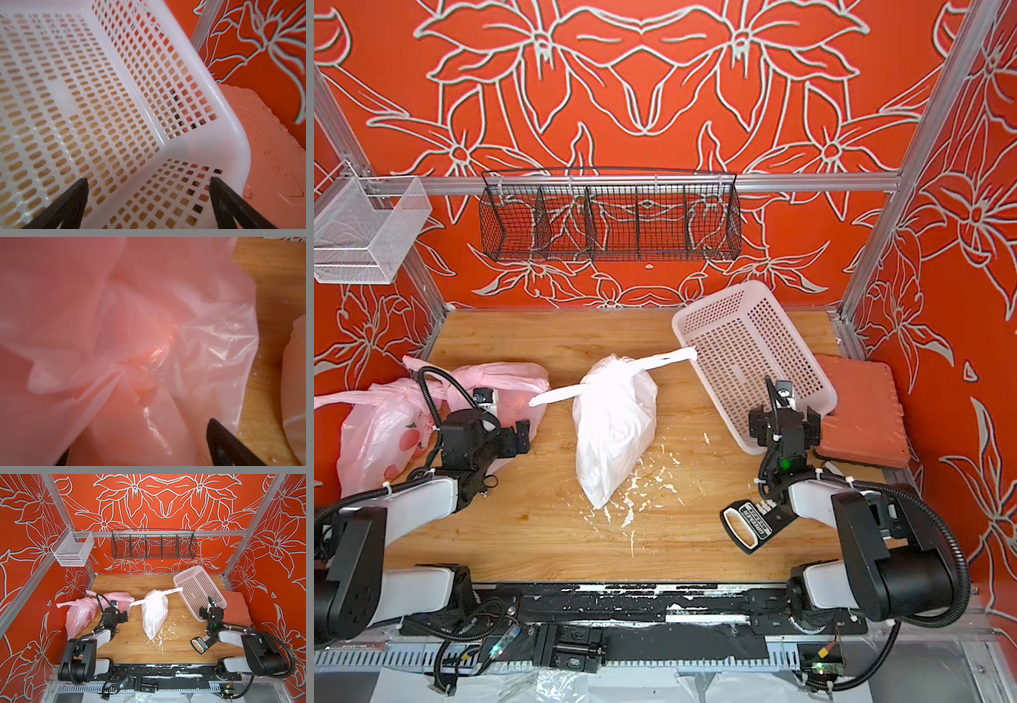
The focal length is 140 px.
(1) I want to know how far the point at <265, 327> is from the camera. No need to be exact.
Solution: It's about 225 mm away.
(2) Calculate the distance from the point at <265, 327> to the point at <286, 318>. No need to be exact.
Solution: They're about 49 mm apart.
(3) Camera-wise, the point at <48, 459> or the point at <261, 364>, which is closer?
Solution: Should be the point at <48, 459>.
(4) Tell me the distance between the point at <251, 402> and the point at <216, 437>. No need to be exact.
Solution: roughly 110 mm
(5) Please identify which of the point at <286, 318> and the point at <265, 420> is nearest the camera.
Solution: Going with the point at <265, 420>.
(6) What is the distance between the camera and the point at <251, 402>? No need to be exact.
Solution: Estimated at 171 mm.
